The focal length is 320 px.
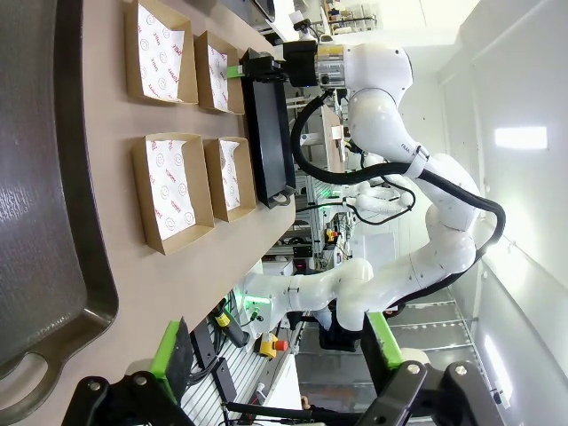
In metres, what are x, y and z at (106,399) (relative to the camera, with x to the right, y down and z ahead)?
(-0.055, 0.057, 0.077)

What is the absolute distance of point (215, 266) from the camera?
52.9cm

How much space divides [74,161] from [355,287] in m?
0.785

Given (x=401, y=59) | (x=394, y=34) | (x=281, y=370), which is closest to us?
(x=401, y=59)

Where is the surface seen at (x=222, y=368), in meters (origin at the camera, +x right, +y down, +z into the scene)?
(-0.165, 0.409, 0.790)

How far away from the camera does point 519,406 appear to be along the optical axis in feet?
6.948

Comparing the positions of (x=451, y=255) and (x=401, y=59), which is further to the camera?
(x=451, y=255)

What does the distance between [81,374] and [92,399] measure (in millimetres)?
239

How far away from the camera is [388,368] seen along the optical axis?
0.092 meters

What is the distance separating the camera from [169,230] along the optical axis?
0.417 meters

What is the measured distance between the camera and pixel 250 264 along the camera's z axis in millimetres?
675

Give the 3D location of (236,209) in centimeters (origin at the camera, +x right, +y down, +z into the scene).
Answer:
(-9.2, -1.6, 62.6)

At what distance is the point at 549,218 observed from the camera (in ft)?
6.563

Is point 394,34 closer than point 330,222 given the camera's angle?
No

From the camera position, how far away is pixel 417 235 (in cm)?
407.4

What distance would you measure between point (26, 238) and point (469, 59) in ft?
14.795

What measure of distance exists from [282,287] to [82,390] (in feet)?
2.986

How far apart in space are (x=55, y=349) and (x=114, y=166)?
8.04 inches

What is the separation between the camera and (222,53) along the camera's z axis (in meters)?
0.592

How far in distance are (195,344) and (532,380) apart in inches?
121.11

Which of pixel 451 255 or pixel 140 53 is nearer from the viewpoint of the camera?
pixel 140 53

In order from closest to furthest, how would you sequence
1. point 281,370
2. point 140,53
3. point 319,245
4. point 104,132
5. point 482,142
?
1. point 104,132
2. point 140,53
3. point 281,370
4. point 319,245
5. point 482,142

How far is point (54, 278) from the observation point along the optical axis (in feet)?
0.768
